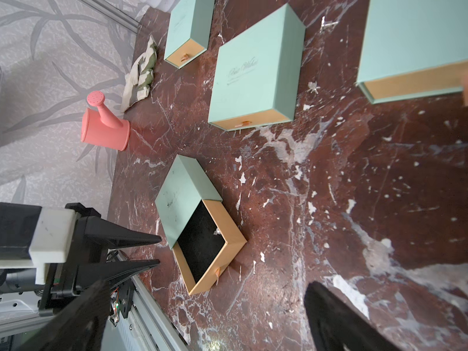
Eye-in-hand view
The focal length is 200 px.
How much must you move, and which ways, to put your fingers on the mint-green drawer-style jewelry box at (191,13), in cm? Count right and down and forward as positive.
Answer: (-2.6, -16.4, +32.9)
